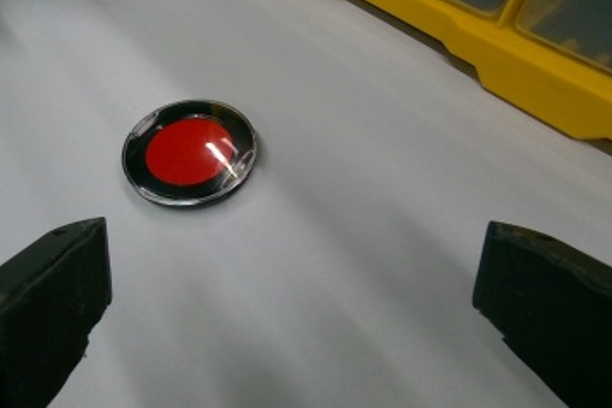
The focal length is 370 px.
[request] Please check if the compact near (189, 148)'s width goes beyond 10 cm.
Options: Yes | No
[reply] No
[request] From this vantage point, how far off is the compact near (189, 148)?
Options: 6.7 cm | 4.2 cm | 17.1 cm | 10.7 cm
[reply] 17.1 cm
